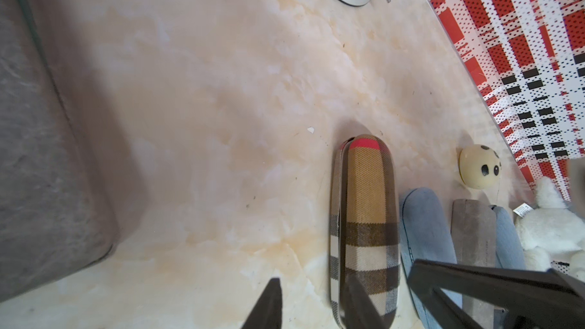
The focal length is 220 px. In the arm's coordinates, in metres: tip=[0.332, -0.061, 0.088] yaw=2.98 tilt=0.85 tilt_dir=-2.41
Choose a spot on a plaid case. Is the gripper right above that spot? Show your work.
Plaid case: pixel (363, 196)
Going straight down, the gripper lands at: (251, 254)
Offset right in the picture ≈ 0.079 m
Offset up in the picture ≈ 0.038 m
Picture right, in the arm's axes = (cos(yaw), sin(yaw)) = (cos(2.98), sin(2.98)) = (-0.987, 0.161)
Picture up, in the arm's axes = (-sin(yaw), cos(yaw)) = (-0.161, -0.987)
Move = offset right * picture right + offset up * picture up = 0.079 * (-0.987, 0.161) + 0.038 * (-0.161, -0.987) = (-0.084, -0.025) m
Target = tip + move = (0.332, -0.061) + (-0.084, -0.025) = (0.248, -0.086) m
Length of the move = sqrt((-0.084)^2 + (-0.025)^2) = 0.088 m
Lined up (within 0.02 m)? 0.088 >= 0.02, so no
